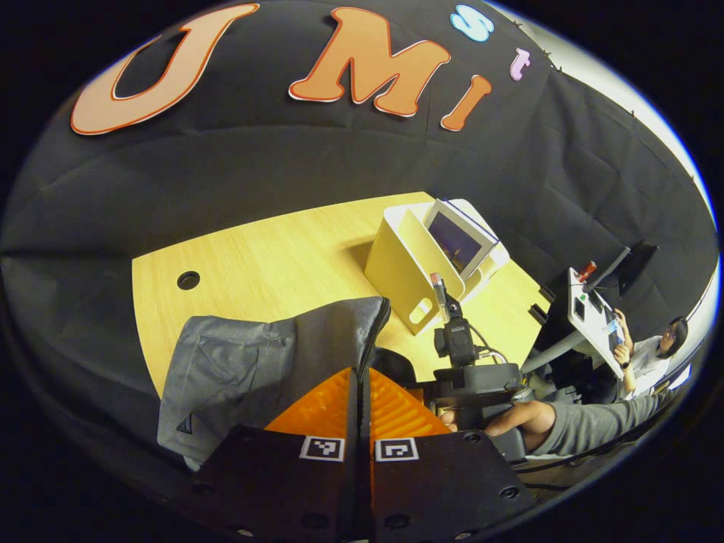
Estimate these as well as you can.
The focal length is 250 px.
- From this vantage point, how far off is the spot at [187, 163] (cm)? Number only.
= 35.0
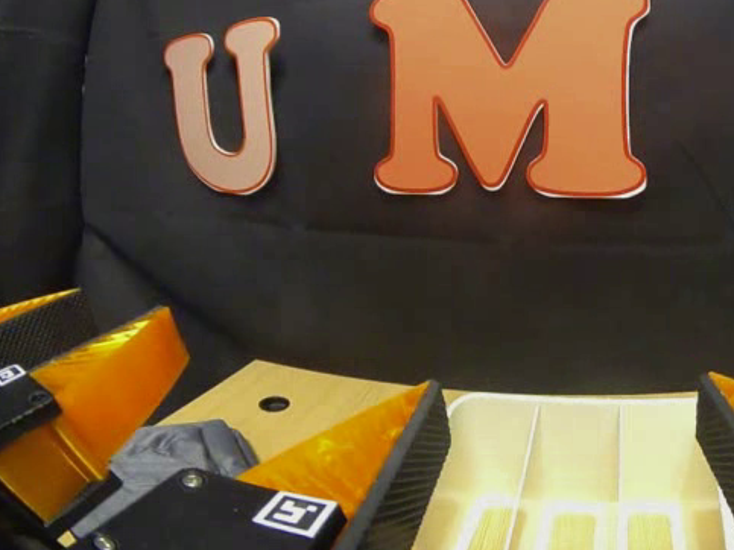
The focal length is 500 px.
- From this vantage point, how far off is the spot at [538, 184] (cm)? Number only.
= 56.2
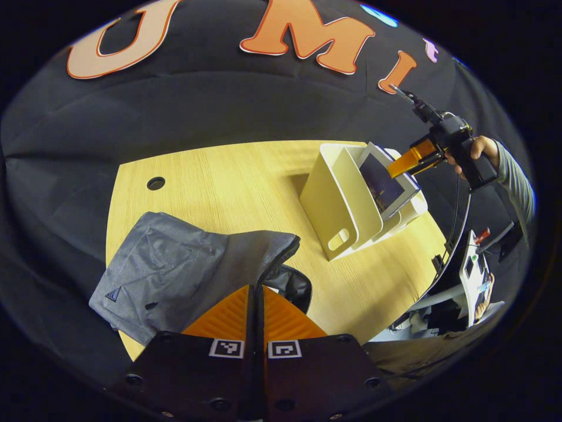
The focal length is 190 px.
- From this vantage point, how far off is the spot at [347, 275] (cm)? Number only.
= 44.2
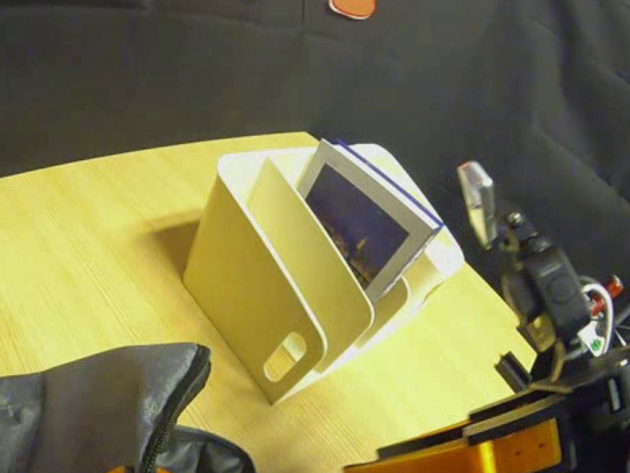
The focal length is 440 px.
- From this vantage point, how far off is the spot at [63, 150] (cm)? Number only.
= 58.7
